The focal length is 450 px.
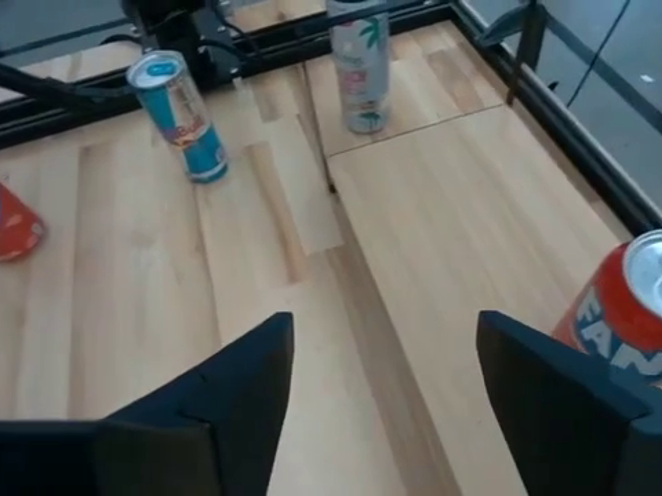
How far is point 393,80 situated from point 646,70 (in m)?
1.752

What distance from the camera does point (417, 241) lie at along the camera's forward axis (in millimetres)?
377

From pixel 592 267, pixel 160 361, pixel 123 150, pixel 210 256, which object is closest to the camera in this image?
pixel 592 267

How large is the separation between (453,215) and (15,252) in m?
0.446

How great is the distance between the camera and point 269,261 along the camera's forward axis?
0.444 metres

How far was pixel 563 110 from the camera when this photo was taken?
0.477m

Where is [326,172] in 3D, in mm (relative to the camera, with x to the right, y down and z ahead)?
(-5, -83, 497)

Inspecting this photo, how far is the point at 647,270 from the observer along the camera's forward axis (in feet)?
0.676

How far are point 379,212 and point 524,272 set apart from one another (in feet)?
0.431

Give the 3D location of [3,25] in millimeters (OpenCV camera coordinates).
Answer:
(-1899, -1294, 2657)

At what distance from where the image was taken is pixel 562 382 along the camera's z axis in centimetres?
7.0

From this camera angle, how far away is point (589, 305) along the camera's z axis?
0.762 ft

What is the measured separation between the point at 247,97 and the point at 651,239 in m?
0.500

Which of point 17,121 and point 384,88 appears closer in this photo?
point 384,88

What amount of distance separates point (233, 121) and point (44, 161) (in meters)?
0.243

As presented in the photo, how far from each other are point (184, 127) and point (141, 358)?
0.223m

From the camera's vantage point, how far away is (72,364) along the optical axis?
1.349ft

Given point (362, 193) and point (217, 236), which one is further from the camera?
point (217, 236)

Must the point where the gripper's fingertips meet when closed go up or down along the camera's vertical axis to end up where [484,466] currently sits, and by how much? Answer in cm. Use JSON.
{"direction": "down", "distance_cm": 11.9}

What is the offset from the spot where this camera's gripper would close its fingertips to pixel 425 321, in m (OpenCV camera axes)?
(0.057, 0.037, 0.228)

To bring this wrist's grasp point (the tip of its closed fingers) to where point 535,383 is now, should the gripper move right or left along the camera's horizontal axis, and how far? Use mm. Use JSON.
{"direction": "right", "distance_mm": 21}

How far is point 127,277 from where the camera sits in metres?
0.456

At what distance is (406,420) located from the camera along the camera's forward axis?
34.2 cm

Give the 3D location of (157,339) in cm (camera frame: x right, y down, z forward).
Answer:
(-15.8, 8.4, 41.3)

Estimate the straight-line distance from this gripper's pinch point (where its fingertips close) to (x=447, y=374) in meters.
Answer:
0.226

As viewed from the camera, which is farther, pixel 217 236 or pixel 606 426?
pixel 217 236

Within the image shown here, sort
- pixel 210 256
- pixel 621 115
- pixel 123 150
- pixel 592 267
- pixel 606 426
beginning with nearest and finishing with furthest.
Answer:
pixel 606 426, pixel 592 267, pixel 210 256, pixel 123 150, pixel 621 115
